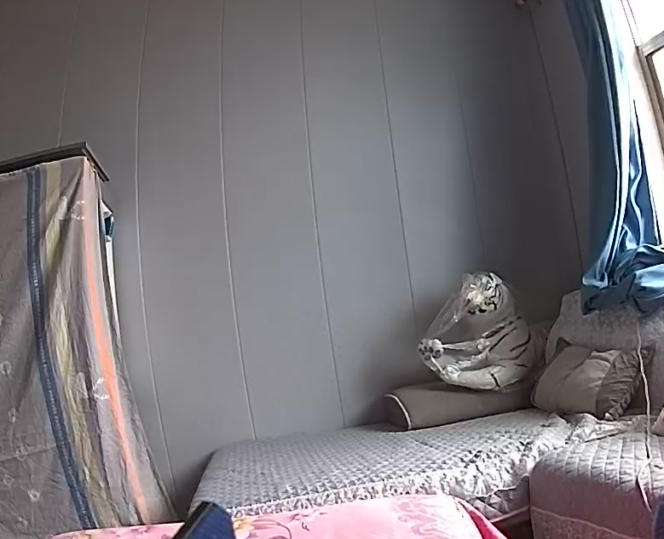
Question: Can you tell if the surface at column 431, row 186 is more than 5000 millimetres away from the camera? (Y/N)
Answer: N

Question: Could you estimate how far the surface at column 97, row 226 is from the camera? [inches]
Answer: It's about 70 inches away.

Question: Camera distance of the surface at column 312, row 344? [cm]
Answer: Estimated at 225 centimetres.

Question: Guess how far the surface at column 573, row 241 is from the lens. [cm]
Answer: That's 253 centimetres.

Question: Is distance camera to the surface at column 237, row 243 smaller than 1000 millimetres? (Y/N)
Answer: N

